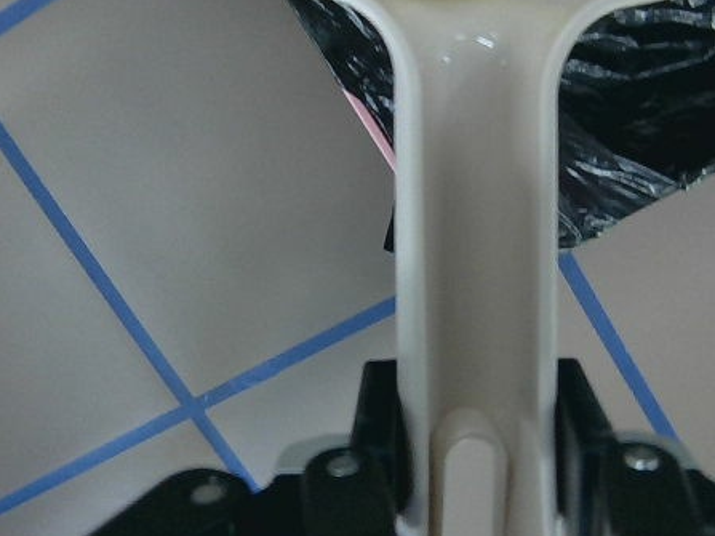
[request] Depth estimate for the spot at pixel 570,370, please. Give it in meters. A rough figure will do.
[reply] 0.15
[request] Report the depth value at the spot at pixel 576,444. Give it in meters. A rough figure will do.
[reply] 0.12
[request] How far away does the spot at pixel 61,322 sit from the point where this was shot? Give it in meters. A rough figure will do.
[reply] 0.46
[request] Check which of the spot at pixel 327,194 and the spot at pixel 411,298 is farther from the camera.
[reply] spot at pixel 327,194
